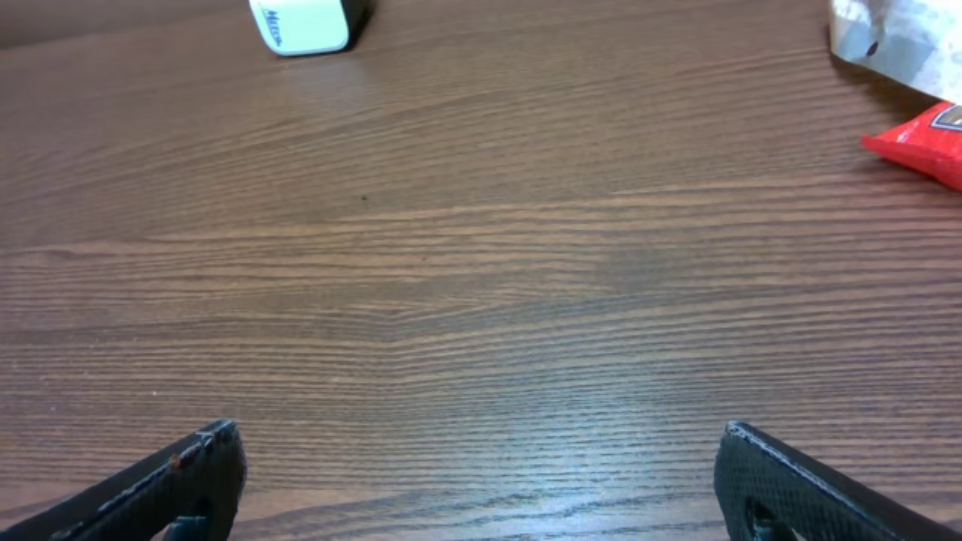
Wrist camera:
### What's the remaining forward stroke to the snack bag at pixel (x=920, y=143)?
The snack bag at pixel (x=920, y=143) is 16.5 centimeters ahead.

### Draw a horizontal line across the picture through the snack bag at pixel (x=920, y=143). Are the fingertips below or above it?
The fingertips appear below the snack bag at pixel (x=920, y=143) in the picture.

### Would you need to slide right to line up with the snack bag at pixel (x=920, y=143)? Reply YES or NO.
YES

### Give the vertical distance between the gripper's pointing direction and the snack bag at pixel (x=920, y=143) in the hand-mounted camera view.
2.9 centimeters up relative to the gripper axis.

